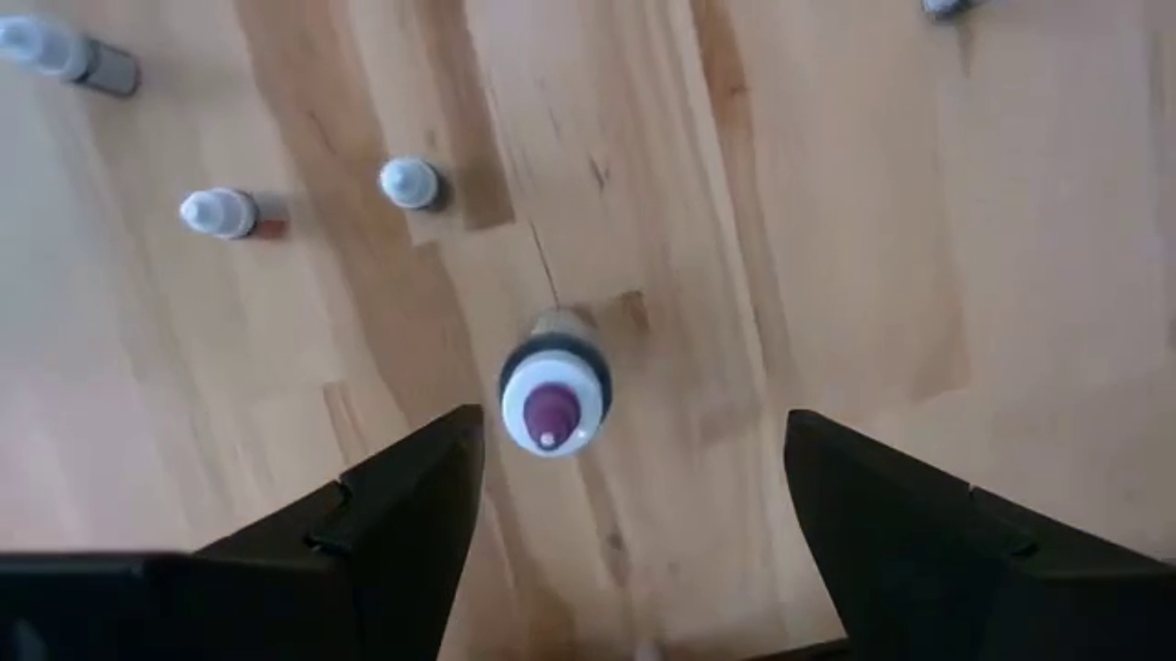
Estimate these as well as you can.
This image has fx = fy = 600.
(1) What's the real length of the small bottle seen at (217, 210), longest dimension in m?
Solution: 0.025
(2) Edge to edge, how wide is the small bottle seen at (217, 210) in m?
Solution: 0.017
